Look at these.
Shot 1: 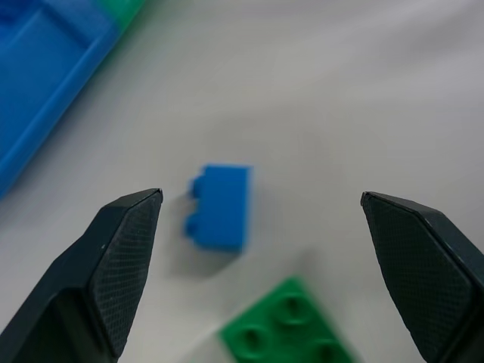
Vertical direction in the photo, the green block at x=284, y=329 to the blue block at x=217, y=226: up.
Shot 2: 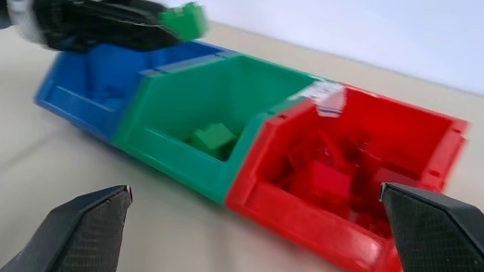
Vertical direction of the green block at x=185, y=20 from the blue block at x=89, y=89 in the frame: up
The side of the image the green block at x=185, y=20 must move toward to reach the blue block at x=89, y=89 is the left.
